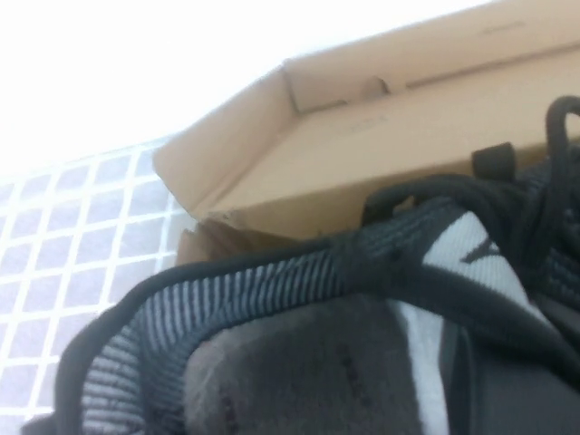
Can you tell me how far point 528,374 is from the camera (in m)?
0.083

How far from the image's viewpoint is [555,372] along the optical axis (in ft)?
0.286

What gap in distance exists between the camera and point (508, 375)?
82mm

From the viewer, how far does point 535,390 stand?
0.078 metres

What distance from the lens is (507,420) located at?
0.070m

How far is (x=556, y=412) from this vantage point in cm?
7.2
